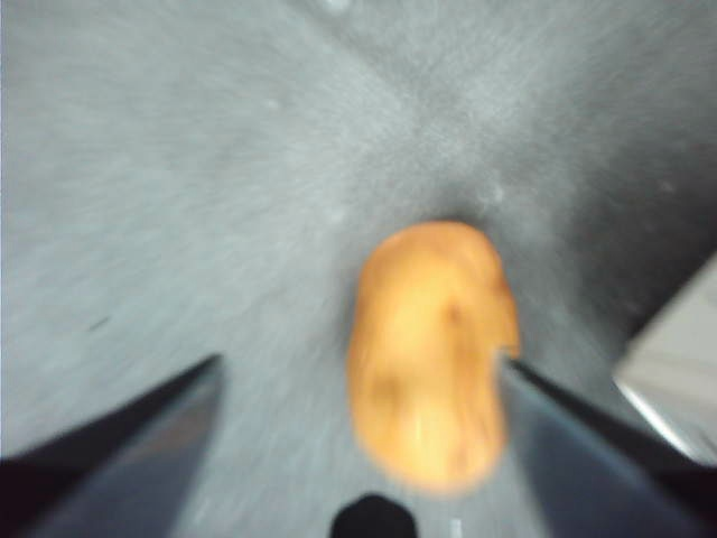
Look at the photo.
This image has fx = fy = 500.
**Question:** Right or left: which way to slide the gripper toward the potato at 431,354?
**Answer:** Right.

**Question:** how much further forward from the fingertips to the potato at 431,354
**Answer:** 1.6 cm.

